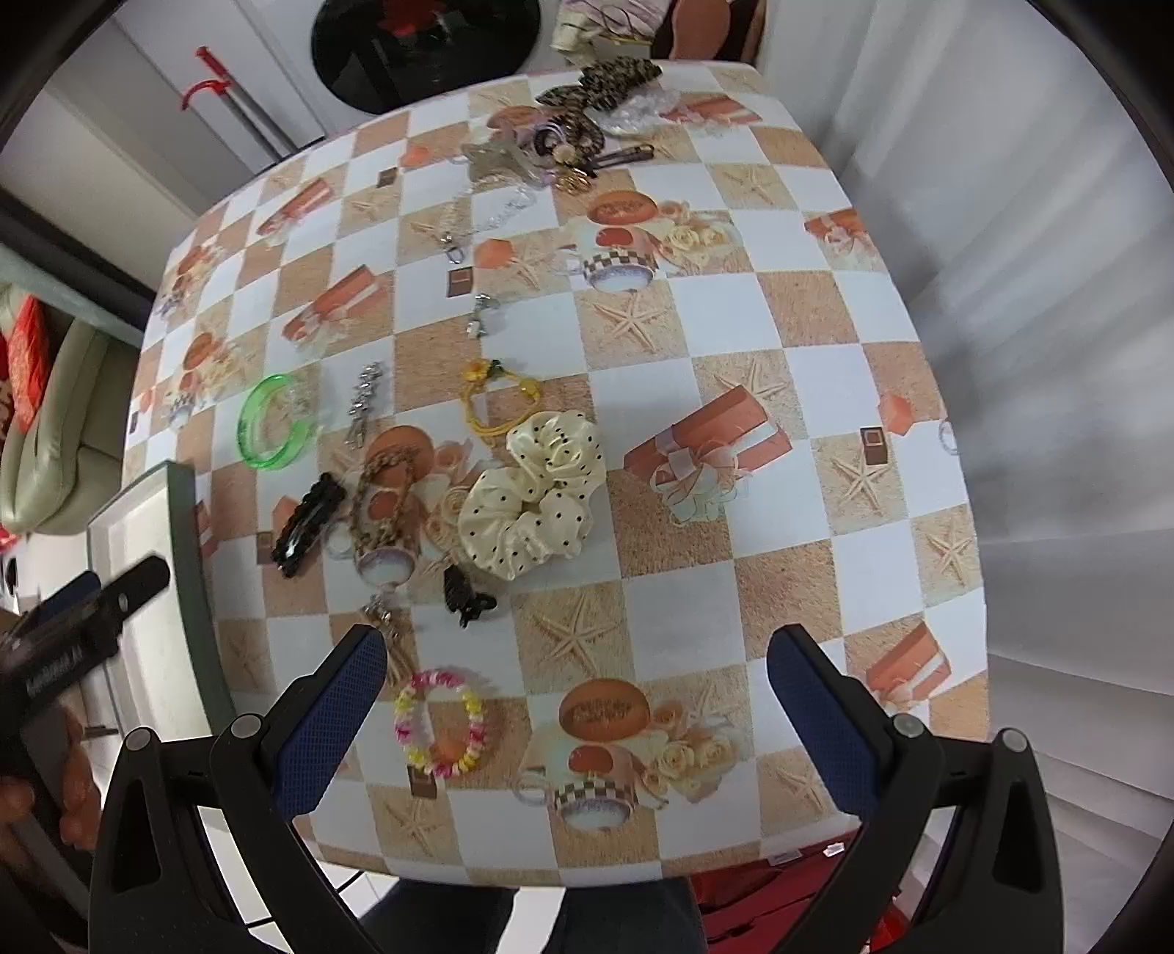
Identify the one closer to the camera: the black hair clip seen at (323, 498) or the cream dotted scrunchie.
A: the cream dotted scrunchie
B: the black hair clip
A
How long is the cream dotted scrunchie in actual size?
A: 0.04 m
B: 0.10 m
B
